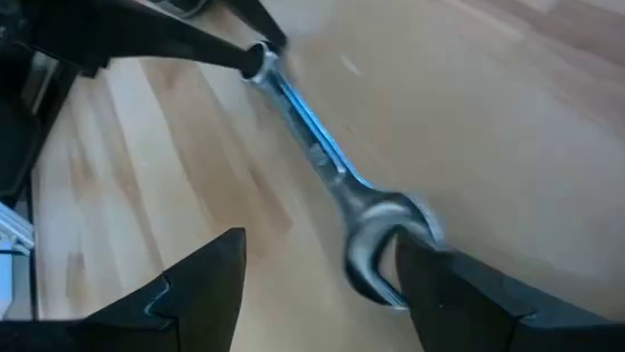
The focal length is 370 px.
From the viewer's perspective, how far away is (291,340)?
0.439 feet

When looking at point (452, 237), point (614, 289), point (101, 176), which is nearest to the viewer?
point (614, 289)

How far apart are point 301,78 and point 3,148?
0.357ft

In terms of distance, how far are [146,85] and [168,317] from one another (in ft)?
0.751

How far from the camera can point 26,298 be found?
1.108 feet

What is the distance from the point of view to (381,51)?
0.132m

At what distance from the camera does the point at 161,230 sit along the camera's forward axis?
20.4 centimetres

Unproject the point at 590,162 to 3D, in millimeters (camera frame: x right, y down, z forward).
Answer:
(65, -3, 88)

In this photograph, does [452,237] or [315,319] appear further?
[315,319]

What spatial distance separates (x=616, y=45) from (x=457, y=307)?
73 mm

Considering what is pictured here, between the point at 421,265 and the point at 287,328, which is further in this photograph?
the point at 287,328

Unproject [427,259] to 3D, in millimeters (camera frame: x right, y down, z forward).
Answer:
(27, 19, 86)

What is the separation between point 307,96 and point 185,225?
96mm

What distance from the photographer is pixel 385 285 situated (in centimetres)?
11.4

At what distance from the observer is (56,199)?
13.15 inches

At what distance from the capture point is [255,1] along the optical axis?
14.8cm

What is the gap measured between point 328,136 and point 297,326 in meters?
0.071

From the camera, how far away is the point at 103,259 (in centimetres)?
24.5

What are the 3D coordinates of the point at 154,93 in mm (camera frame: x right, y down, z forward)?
(-104, -55, 240)

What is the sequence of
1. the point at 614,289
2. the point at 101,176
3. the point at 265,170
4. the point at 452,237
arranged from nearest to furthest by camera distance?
the point at 614,289
the point at 452,237
the point at 265,170
the point at 101,176

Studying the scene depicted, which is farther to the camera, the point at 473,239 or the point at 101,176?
the point at 101,176

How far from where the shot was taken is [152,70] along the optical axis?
248 millimetres

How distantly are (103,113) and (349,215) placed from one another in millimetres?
256
